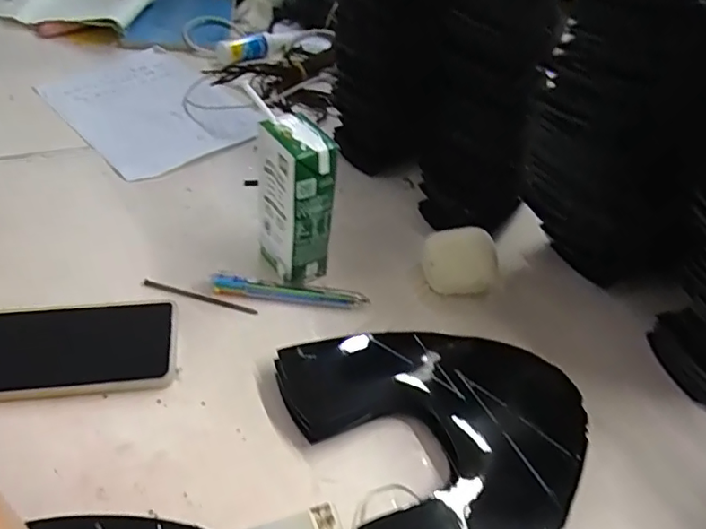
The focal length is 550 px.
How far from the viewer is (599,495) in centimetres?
35.3

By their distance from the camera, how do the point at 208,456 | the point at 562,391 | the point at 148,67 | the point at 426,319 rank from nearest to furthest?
the point at 208,456 → the point at 562,391 → the point at 426,319 → the point at 148,67

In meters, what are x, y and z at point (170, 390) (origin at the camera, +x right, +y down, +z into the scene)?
(-0.129, 0.089, 0.377)

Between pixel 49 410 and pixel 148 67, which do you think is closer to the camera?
pixel 49 410

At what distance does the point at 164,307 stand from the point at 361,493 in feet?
0.66

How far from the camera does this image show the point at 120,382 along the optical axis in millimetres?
370

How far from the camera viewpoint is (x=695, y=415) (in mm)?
418

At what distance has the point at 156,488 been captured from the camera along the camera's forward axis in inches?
12.94

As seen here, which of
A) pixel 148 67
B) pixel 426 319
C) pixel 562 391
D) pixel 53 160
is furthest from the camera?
pixel 148 67

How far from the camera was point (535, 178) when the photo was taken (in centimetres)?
46.2

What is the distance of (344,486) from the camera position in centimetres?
34.6

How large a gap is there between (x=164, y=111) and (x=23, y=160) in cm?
18.1

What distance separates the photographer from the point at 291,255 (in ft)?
1.43

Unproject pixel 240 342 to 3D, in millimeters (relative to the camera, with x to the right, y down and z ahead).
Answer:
(-86, 60, 411)

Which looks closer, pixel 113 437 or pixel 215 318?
pixel 113 437

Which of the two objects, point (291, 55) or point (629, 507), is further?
point (291, 55)

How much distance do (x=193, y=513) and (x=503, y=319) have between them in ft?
0.93

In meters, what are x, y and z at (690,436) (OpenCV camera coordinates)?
(0.237, 0.121, 0.403)

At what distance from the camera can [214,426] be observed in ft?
1.19

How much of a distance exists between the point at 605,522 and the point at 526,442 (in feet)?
0.20

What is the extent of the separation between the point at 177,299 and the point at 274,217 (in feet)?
0.33

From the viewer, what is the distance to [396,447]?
36.6cm

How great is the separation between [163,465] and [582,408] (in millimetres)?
283
